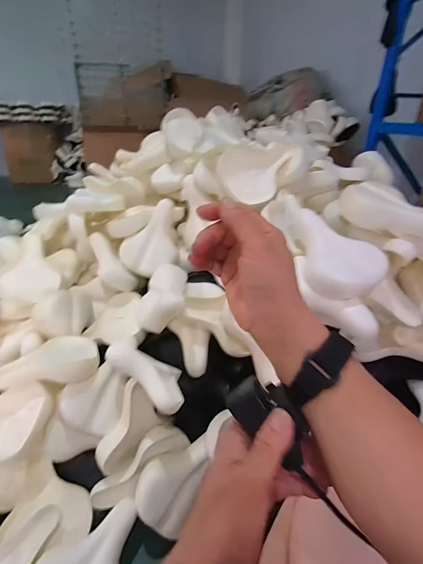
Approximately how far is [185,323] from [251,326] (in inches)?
22.49

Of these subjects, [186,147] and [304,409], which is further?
[186,147]

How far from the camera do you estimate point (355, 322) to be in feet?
2.117

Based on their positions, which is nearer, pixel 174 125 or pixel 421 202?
pixel 174 125

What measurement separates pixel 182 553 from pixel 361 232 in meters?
0.810

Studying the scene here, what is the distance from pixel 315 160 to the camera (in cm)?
129.2

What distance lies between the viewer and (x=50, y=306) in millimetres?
899

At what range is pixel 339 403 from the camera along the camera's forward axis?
9.00 inches

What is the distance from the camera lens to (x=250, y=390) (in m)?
0.243

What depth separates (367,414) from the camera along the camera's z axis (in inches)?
8.80

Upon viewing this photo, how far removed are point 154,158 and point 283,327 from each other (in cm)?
107.9

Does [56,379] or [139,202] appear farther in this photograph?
[139,202]

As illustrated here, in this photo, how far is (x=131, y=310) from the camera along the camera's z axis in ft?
3.115

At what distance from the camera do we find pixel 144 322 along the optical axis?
2.952ft

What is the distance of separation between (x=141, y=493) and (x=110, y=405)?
0.704ft

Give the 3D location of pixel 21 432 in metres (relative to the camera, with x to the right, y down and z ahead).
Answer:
(-0.451, 0.359, 0.736)

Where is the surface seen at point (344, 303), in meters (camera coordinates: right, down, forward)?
(0.303, 0.048, 0.708)

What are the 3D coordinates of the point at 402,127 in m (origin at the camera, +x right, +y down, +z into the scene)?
(1.196, -0.967, 1.939)

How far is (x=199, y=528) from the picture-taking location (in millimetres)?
207

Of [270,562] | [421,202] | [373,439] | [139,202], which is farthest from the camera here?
[421,202]

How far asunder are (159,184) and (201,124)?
0.256m

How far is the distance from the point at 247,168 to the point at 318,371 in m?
0.812

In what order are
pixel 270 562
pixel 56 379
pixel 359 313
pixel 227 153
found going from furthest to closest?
1. pixel 227 153
2. pixel 56 379
3. pixel 359 313
4. pixel 270 562
